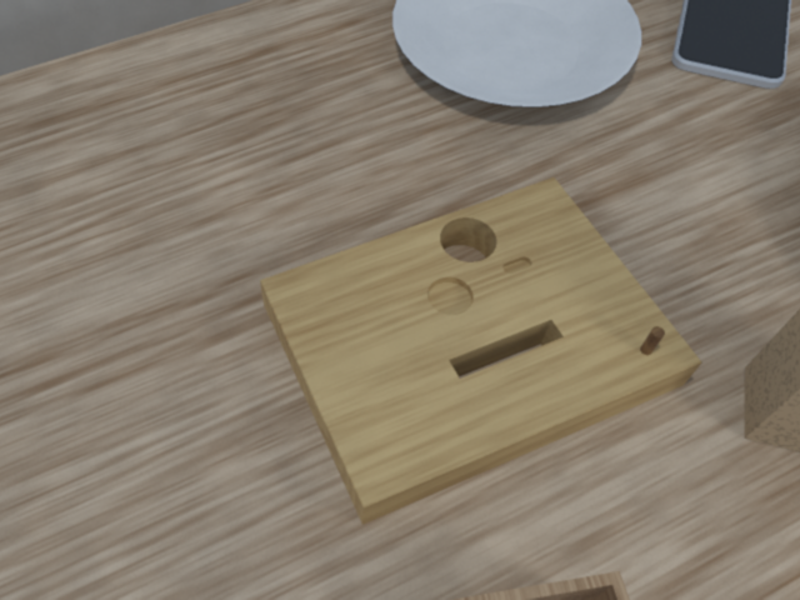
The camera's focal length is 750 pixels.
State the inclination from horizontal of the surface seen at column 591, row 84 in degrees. ~30 deg
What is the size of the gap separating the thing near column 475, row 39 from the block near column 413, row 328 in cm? ~6.3 centimeters
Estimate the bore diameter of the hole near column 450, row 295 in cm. ~2.4 centimeters
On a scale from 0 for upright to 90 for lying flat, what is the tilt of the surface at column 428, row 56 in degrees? ~60 deg
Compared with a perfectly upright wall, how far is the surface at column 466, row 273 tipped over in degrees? ~89 deg
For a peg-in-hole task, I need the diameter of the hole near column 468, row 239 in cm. ~3.2 centimeters
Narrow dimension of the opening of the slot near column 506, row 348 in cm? ~1.2 centimeters
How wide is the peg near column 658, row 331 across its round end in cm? ~0.6 centimeters
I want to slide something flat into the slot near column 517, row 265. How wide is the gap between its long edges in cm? ~0.7 centimeters
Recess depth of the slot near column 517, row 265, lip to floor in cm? ~0.3 centimeters
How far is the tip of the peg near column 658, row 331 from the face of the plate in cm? ~1.8 centimeters
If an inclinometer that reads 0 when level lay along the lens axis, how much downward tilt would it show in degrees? ~56 deg
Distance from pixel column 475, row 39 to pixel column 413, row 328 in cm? ~26.7 centimeters
